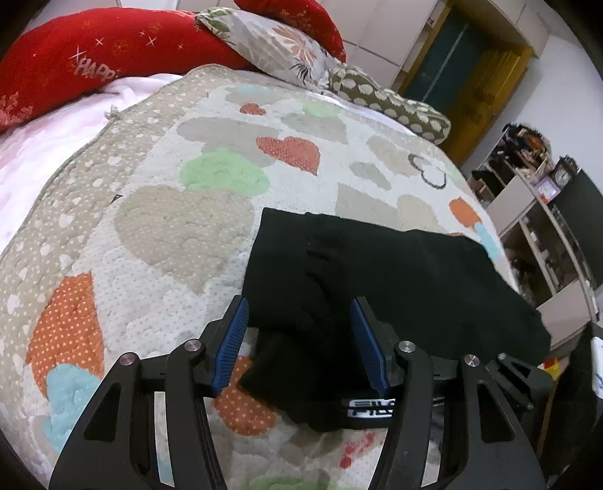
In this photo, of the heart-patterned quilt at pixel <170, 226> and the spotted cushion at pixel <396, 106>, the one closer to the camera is the heart-patterned quilt.
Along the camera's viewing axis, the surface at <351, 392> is 12.9 centimetres out.
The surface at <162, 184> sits 19.6 centimetres from the camera.
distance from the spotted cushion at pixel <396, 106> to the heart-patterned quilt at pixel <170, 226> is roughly 69.3 centimetres
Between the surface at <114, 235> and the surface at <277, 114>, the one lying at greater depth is the surface at <277, 114>.
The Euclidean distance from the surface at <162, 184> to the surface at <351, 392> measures 24.1 centimetres.
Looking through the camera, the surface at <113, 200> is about 16.5 centimetres away.
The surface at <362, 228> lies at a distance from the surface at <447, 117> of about 337.9 centimetres.
